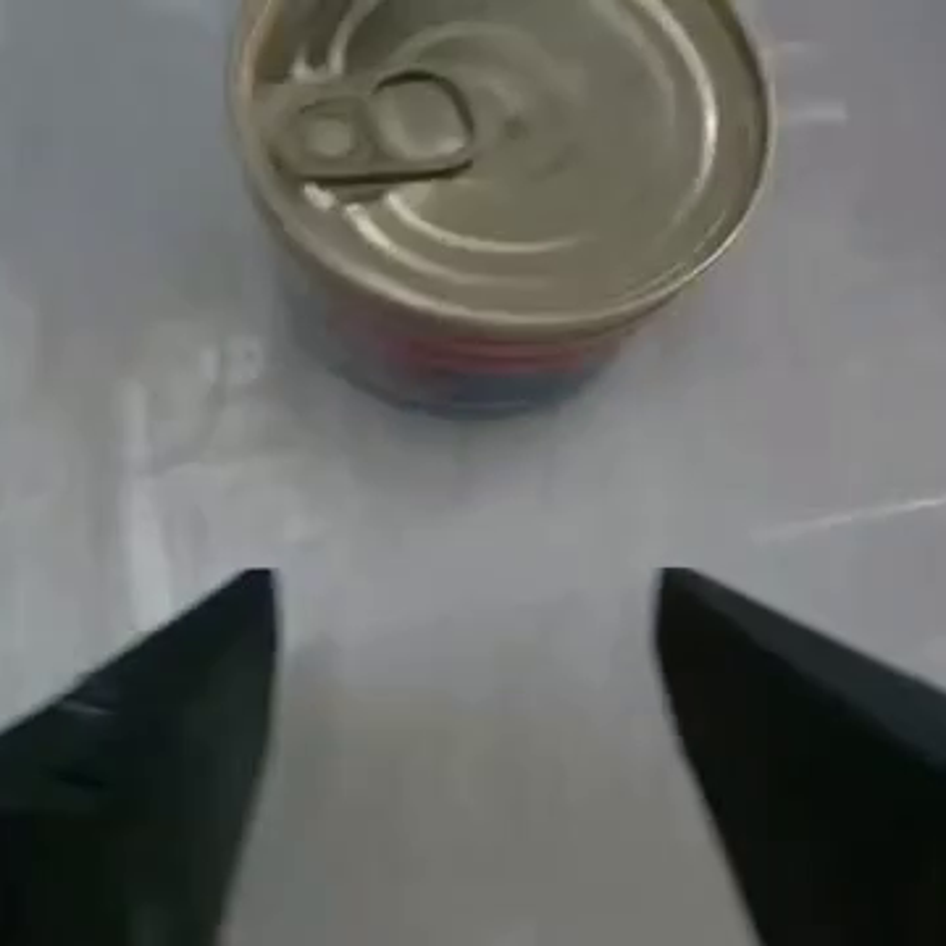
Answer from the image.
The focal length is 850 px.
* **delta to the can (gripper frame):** right: 0 inches / up: 2 inches / forward: 2 inches
